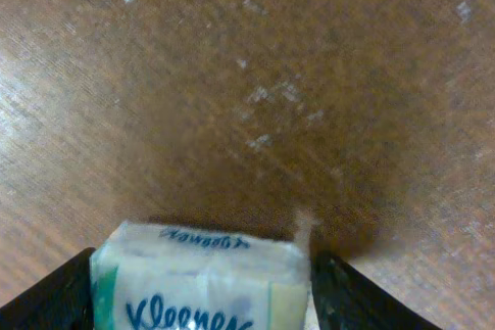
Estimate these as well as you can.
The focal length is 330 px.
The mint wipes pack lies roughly 0.9 in from the fingertips.
